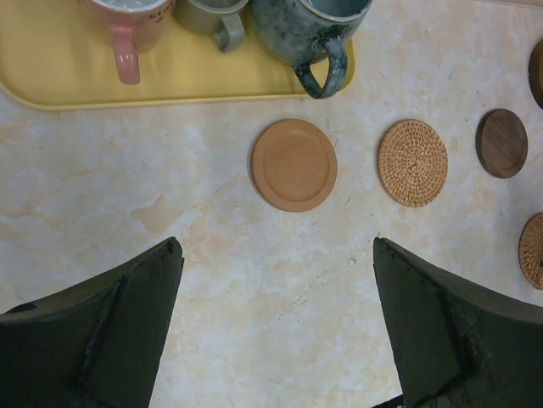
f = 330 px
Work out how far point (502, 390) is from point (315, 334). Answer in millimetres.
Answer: 286 mm
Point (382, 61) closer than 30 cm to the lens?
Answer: no
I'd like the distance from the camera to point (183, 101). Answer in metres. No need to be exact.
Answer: 0.28 m
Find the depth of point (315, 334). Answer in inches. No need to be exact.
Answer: 13 in
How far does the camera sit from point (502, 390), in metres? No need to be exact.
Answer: 0.07 m
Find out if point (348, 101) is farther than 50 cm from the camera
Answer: no
